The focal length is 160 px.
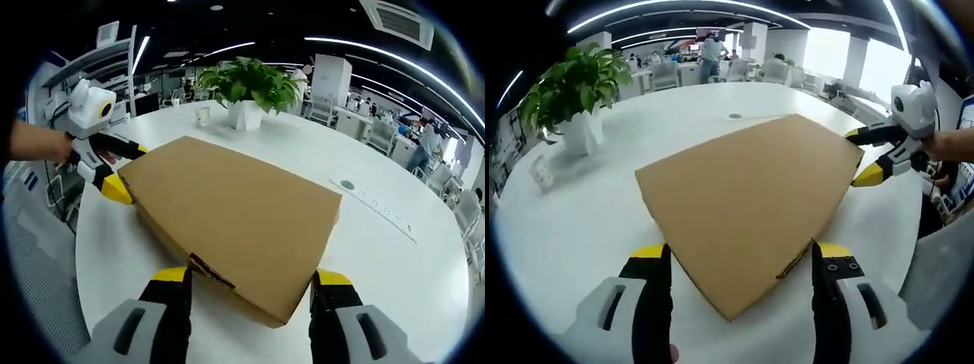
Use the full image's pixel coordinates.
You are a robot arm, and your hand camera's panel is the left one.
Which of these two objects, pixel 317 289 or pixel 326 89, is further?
pixel 326 89

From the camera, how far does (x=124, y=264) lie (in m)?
0.164

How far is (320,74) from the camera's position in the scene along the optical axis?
367.7 centimetres

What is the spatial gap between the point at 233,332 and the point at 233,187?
6.22 inches

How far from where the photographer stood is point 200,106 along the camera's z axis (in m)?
1.114

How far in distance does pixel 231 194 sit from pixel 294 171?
272 millimetres

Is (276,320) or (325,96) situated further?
(325,96)

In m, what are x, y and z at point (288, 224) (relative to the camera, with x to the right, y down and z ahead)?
(0.031, 0.024, 0.125)

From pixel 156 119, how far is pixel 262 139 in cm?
76.0

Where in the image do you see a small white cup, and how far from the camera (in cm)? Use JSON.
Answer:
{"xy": [202, 116], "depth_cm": 61.7}

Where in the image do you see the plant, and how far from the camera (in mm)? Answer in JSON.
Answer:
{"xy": [250, 87], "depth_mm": 470}

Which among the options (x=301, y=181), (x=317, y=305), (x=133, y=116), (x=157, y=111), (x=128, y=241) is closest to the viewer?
(x=317, y=305)

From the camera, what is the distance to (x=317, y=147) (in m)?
0.539

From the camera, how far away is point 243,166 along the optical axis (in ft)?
0.615

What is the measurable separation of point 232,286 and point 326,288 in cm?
5.7

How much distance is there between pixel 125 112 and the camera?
4.473 ft

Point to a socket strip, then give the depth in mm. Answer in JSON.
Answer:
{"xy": [387, 210], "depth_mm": 289}

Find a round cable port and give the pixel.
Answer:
(347, 185)

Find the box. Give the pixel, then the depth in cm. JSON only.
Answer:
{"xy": [235, 220], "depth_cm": 12.6}

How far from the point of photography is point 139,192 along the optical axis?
14.7 centimetres

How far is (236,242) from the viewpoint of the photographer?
0.363 feet

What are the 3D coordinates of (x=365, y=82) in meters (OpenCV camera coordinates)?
(4.338, -4.242, 3.679)
